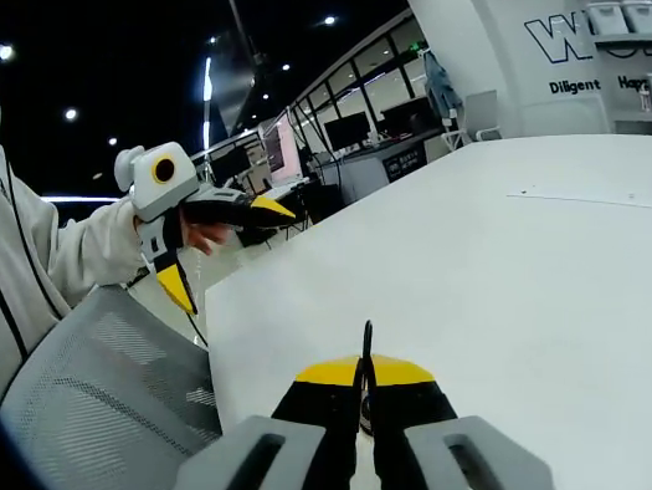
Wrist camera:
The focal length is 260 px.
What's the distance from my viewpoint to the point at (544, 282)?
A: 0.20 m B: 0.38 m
A
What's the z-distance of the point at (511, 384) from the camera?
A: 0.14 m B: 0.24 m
A
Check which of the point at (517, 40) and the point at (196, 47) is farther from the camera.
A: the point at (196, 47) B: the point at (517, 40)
A
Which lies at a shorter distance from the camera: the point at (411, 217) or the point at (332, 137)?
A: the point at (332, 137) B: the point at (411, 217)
B
